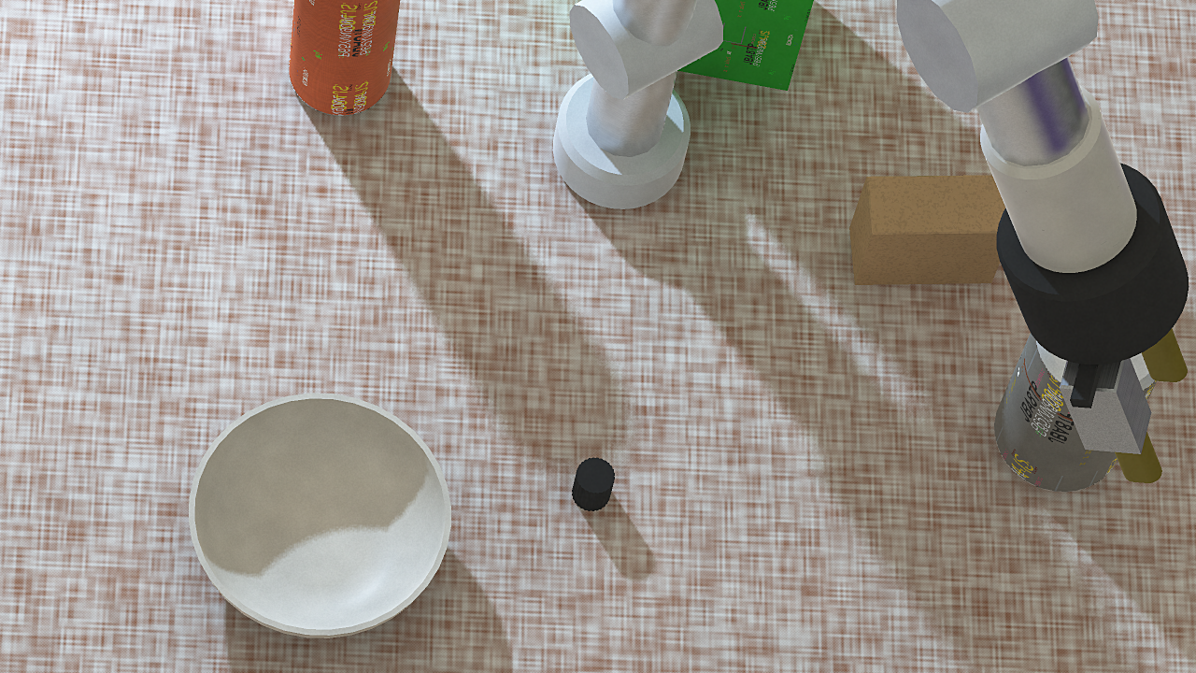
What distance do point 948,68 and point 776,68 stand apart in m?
0.663

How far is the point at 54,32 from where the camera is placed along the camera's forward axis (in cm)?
239.5

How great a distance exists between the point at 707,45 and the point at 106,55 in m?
0.333

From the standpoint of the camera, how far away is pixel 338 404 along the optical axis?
2282 millimetres

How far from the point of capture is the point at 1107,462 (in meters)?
2.317

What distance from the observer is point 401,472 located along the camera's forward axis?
2290 millimetres

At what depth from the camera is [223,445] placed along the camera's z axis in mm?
2268

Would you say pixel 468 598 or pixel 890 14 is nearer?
pixel 468 598

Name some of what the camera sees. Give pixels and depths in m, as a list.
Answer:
- bowl [320,515]: 2.290 m

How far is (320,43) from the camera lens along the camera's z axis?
2322 mm

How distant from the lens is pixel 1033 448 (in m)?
2.303

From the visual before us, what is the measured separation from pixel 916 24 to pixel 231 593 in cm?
63.0

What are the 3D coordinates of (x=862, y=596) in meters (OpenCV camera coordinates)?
(0.133, 0.130, 2.305)

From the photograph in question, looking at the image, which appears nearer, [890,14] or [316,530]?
[316,530]

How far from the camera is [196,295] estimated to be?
2339 mm

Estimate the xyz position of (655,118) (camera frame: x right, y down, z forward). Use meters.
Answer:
(0.029, -0.110, 2.326)

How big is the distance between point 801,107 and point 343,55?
0.254 m
